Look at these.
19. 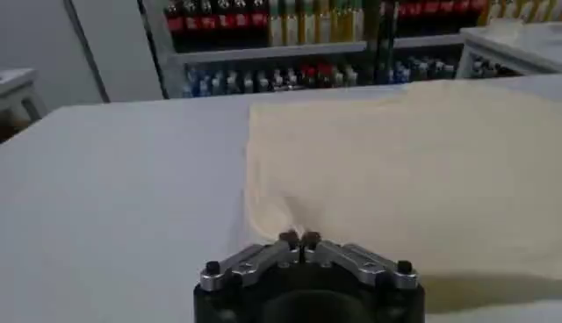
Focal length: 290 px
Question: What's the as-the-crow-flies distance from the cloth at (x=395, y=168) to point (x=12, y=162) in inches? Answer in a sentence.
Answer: In the real scene, the cloth at (x=395, y=168) and point (x=12, y=162) are separated by 22.1 in, point to point.

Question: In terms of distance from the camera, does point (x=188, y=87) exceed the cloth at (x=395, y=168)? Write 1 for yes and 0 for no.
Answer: 1

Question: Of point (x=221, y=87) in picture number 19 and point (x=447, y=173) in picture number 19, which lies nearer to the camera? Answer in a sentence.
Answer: Weighing point (x=221, y=87) in picture number 19 against point (x=447, y=173) in picture number 19 for camera distance, the nearer is point (x=447, y=173) in picture number 19.

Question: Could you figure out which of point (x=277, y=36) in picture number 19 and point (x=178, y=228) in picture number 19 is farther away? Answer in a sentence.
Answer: From the camera's viewpoint, the farther of point (x=277, y=36) in picture number 19 and point (x=178, y=228) in picture number 19 is point (x=277, y=36) in picture number 19.

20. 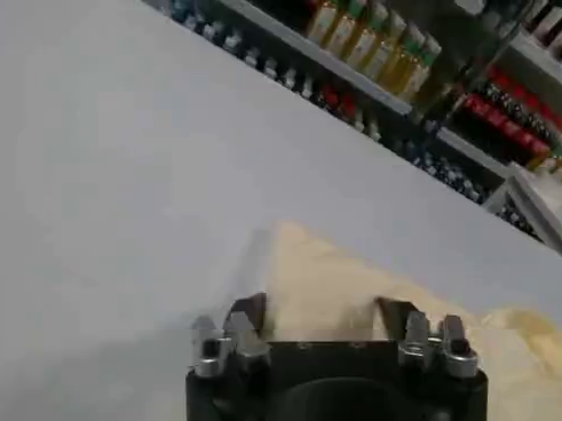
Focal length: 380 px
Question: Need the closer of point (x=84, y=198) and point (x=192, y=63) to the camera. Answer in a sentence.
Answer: Point (x=84, y=198) and point (x=192, y=63) differ in depth, and the closer of them is point (x=84, y=198).

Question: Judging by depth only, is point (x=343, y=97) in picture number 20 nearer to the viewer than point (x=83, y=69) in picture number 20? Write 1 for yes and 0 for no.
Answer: 0

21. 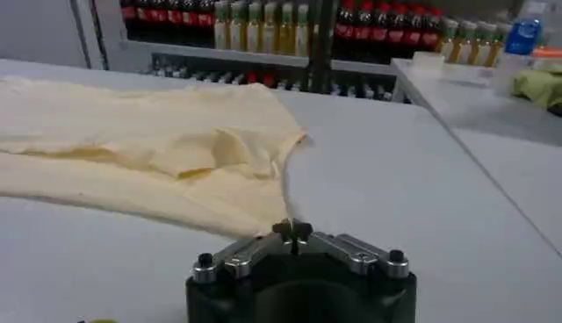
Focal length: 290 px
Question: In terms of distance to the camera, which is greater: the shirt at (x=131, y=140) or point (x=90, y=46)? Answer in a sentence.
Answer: Ranking the shirt at (x=131, y=140) and point (x=90, y=46) by depth, the farther comes out as point (x=90, y=46).

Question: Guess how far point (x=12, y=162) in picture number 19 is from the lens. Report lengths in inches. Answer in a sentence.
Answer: The z-distance from the camera to point (x=12, y=162) in picture number 19 is 17.3 in.

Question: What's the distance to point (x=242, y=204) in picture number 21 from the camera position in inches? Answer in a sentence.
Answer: The camera depth at point (x=242, y=204) in picture number 21 is 11.4 in.

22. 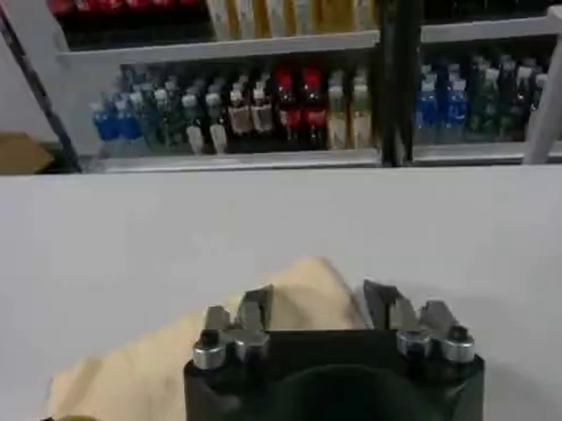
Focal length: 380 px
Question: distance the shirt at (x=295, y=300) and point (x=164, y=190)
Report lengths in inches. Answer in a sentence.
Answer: The straight-line distance between the shirt at (x=295, y=300) and point (x=164, y=190) is 7.0 in.

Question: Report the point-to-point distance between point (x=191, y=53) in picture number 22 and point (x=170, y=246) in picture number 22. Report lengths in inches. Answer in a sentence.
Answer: A string stretched from point (x=191, y=53) in picture number 22 to point (x=170, y=246) in picture number 22 would measure 34.4 in.

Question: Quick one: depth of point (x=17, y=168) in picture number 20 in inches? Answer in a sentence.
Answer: The distance from the camera to point (x=17, y=168) in picture number 20 comes out to 8.5 in.

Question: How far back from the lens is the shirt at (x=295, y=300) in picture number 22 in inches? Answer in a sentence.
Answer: The distance from the camera to the shirt at (x=295, y=300) in picture number 22 is 9.1 in.

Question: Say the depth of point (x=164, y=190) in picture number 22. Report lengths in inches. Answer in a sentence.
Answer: Judging by eye, point (x=164, y=190) in picture number 22 is 13.7 in from the camera.

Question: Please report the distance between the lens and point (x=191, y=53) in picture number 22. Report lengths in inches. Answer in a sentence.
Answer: The depth of point (x=191, y=53) in picture number 22 is 40.4 in.

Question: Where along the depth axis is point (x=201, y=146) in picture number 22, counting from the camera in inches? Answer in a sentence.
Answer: The estimated depth of point (x=201, y=146) in picture number 22 from the camera is 47.0 in.

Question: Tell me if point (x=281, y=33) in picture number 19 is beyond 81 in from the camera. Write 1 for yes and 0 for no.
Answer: 0

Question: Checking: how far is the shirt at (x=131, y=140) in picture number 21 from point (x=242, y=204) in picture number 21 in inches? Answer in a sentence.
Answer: The distance of the shirt at (x=131, y=140) in picture number 21 from point (x=242, y=204) in picture number 21 is about 7.3 in.

